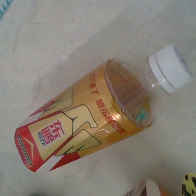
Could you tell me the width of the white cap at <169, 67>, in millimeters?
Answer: ~21 mm
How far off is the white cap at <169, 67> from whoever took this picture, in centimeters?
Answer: ~12.1 cm
